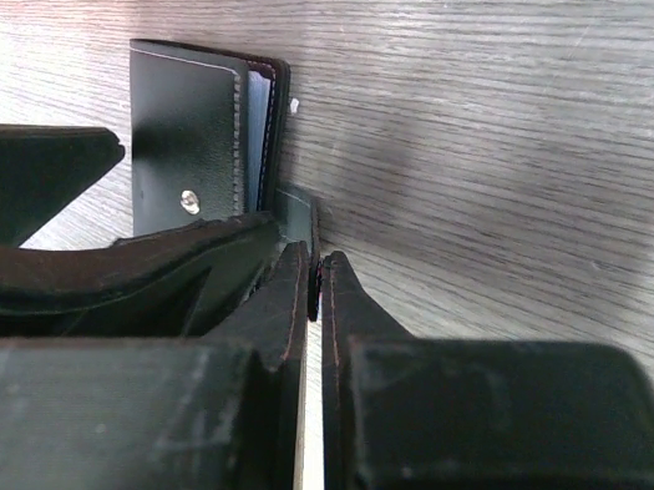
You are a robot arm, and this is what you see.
Input: What distance lies between the card holder located at (208, 106) and the tips of the gripper?
Output: 6.2 cm
